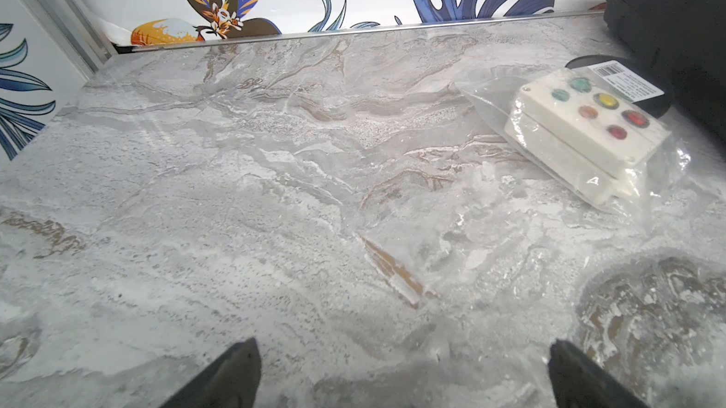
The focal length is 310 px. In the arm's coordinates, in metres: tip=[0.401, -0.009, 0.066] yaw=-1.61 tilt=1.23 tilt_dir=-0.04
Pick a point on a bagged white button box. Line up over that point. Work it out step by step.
Bagged white button box: at (591, 129)
Spot straight below the gripper: (404, 403)
Gap right in the picture ≈ 0.115 m
Gap up in the picture ≈ 0.125 m
Picture right, in the arm's axes = (cos(yaw), sin(yaw)) = (cos(-1.61), sin(-1.61)) = (-0.039, -0.999)
Picture up, in the arm's axes = (-sin(yaw), cos(yaw)) = (0.999, -0.039)
Move = gap right * picture right + gap up * picture up = 0.115 * (-0.039, -0.999) + 0.125 * (0.999, -0.039) = (0.120, -0.120) m
Goal = tip + move = (0.401, -0.009) + (0.120, -0.120) = (0.521, -0.129) m
Distance to move = sqrt(0.120^2 + (-0.120)^2) = 0.170 m
Already lined up (within 0.02 m)? 0.170 >= 0.02, so no
